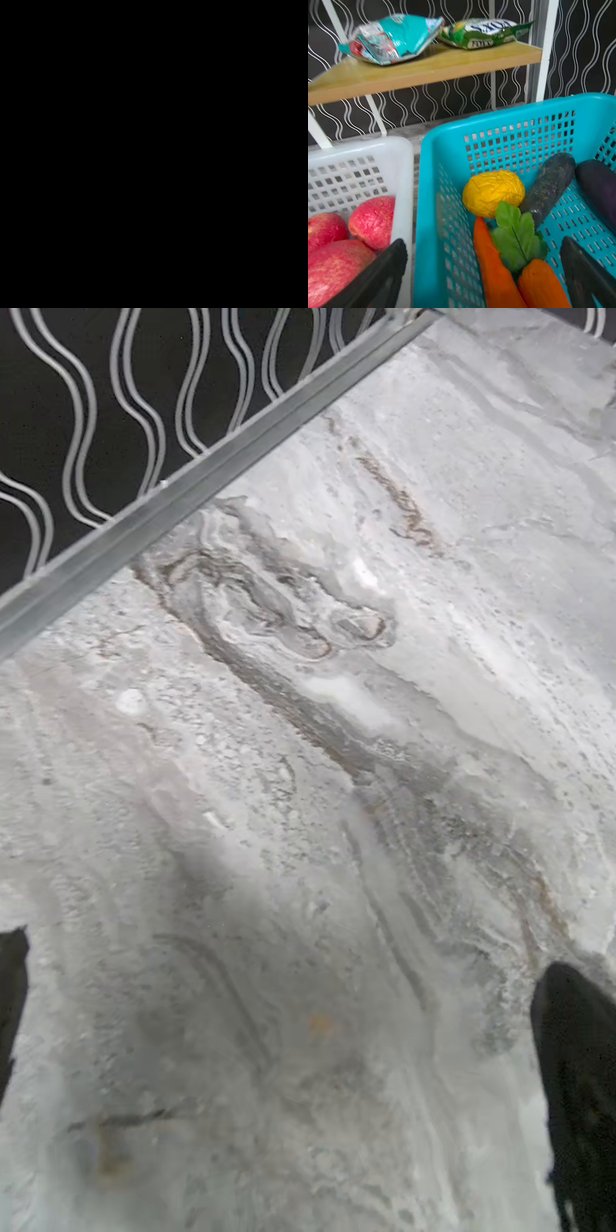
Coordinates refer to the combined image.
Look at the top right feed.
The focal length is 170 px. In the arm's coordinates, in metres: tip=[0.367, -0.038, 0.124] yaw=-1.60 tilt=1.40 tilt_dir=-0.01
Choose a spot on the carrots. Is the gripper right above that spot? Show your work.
Carrots: at (493, 266)
Where the gripper would land: (490, 298)
Offset right in the image ~ 0.004 m
Offset up in the image ~ 0.022 m
Image right, in the arm's axes = (cos(yaw), sin(yaw)) = (cos(-1.60), sin(-1.60)) = (-0.029, -1.000)
Image up, in the arm's axes = (-sin(yaw), cos(yaw)) = (1.000, -0.029)
Move = offset right * image right + offset up * image up = 0.004 * (-0.029, -1.000) + 0.022 * (1.000, -0.029) = (0.022, -0.005) m
Goal = tip + move = (0.367, -0.038) + (0.022, -0.005) = (0.389, -0.043) m
Distance to move = sqrt(0.022**2 + (-0.005)**2) = 0.023 m
Lined up (within 0.02 m)? 0.023 >= 0.02, so no
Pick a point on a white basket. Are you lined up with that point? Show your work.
White basket: at (325, 160)
Where the gripper would land: (490, 298)
Offset right in the image ~ -0.180 m
Offset up in the image ~ 0.107 m
Image right, in the arm's axes = (cos(yaw), sin(yaw)) = (cos(-1.60), sin(-1.60)) = (-0.029, -1.000)
Image up, in the arm's axes = (-sin(yaw), cos(yaw)) = (1.000, -0.029)
Move = offset right * image right + offset up * image up = -0.180 * (-0.029, -1.000) + 0.107 * (1.000, -0.029) = (0.112, 0.177) m
Goal = tip + move = (0.367, -0.038) + (0.112, 0.177) = (0.479, 0.139) m
Distance to move = sqrt(0.112**2 + 0.177**2) = 0.209 m
Lined up (within 0.02 m)? 0.209 >= 0.02, so no
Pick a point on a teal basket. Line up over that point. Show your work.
Teal basket: at (588, 125)
Where the gripper would land: (490, 298)
Offset right in the image ~ 0.157 m
Offset up in the image ~ 0.180 m
Image right, in the arm's axes = (cos(yaw), sin(yaw)) = (cos(-1.60), sin(-1.60)) = (-0.029, -1.000)
Image up, in the arm's axes = (-sin(yaw), cos(yaw)) = (1.000, -0.029)
Move = offset right * image right + offset up * image up = 0.157 * (-0.029, -1.000) + 0.180 * (1.000, -0.029) = (0.175, -0.162) m
Goal = tip + move = (0.367, -0.038) + (0.175, -0.162) = (0.542, -0.200) m
Distance to move = sqrt(0.175**2 + (-0.162)**2) = 0.238 m
Already lined up (within 0.02 m)? 0.238 >= 0.02, so no
